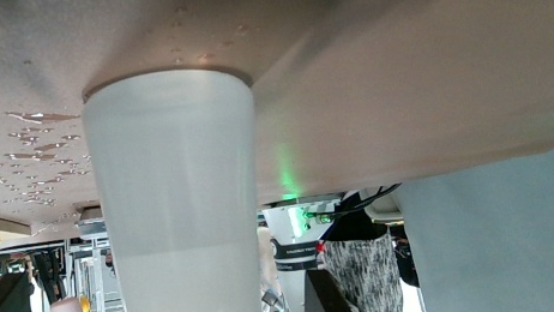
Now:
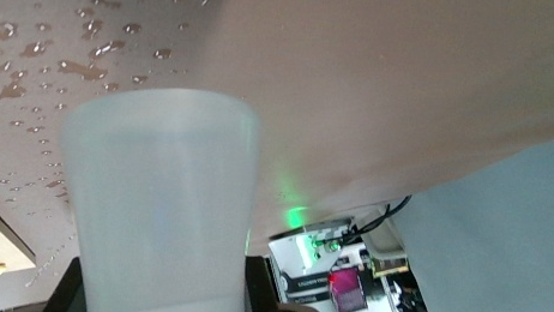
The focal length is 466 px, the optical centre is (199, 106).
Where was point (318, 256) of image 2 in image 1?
[308, 226]
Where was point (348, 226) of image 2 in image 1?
[341, 199]
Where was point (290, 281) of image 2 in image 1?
[279, 247]
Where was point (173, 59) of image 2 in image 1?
hidden
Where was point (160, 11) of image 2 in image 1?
hidden
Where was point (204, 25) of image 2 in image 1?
hidden
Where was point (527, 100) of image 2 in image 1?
[511, 134]
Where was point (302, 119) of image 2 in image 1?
[271, 158]
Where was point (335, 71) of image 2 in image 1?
[295, 138]
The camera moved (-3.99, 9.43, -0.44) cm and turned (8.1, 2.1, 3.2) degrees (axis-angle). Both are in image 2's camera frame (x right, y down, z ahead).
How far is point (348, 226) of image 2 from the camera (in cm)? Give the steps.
In image 1: (341, 199)
Lens distortion: small
With the camera's turn undone = (341, 199) rotated by (-8.1, -2.1, -3.2) degrees = (334, 261)
Disparity in y = 261 − 226 = 35 px
Pixels from centre = 261 − 106 = 155 px
Depth = (focal length × move down − pixels from centre × move ahead) ÷ disparity = (466 × 9.43 − 155 × (-0.44)) ÷ 35 = (4394.38 − (-68.2)) ÷ 35 = 4462.58 ÷ 35 = 127.5 cm
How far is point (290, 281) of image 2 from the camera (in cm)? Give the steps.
In image 1: (279, 247)
Lens distortion: small
With the camera's turn undone = (279, 247) rotated by (-8.1, -2.1, -3.2) degrees = (275, 317)
Disparity in y = 317 − 281 = 36 px
Pixels from centre = 317 − 106 = 211 px
Depth = (focal length × move down − pixels from centre × move ahead) ÷ disparity = (466 × 9.43 − 211 × (-0.44)) ÷ 36 = (4394.38 − (-92.84)) ÷ 36 = 4487.22 ÷ 36 = 124.6 cm
